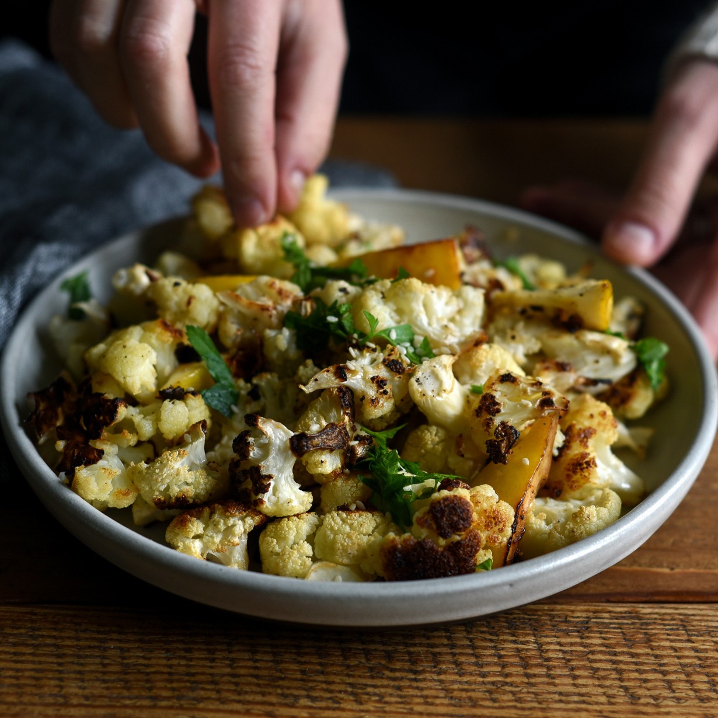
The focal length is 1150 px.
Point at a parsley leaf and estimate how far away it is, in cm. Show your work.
Location: (395, 479)
Endpoints: (362, 427), (412, 520)
Size in the image = sqrt((412 - 362)**2 + (520 - 427)**2) = 106 px
True size ~ 3.3 cm
Distance from the camera = focal length * true size / size in the image = 1150 * 3.3 / 106 = 35.8 cm
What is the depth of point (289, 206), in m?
0.47
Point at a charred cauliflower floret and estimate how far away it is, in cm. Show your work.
Location: (449, 534)
Endpoints: (383, 570), (508, 505)
Size in the image = sqrt((508 - 383)**2 + (570 - 505)**2) = 141 px
True size ~ 4.1 cm
Distance from the camera = focal length * true size / size in the image = 1150 * 4.1 / 141 = 33.4 cm
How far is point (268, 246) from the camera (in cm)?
44.4
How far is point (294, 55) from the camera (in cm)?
46.5
